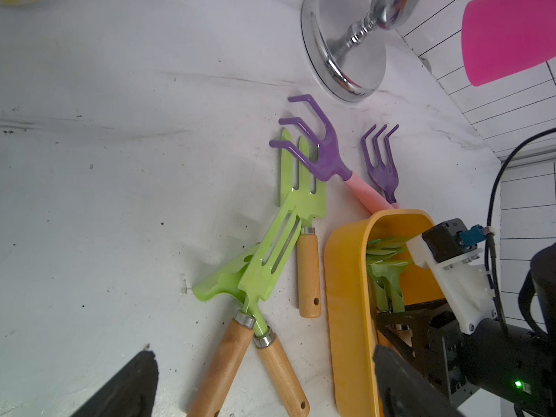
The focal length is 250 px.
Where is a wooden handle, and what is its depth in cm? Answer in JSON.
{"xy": [214, 388], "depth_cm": 19.5}
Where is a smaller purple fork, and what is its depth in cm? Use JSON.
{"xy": [382, 173], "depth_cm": 36.7}
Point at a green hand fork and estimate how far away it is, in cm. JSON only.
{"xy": [311, 199], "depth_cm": 28.5}
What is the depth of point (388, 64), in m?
0.41
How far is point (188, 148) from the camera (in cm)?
21.8
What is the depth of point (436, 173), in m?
0.48
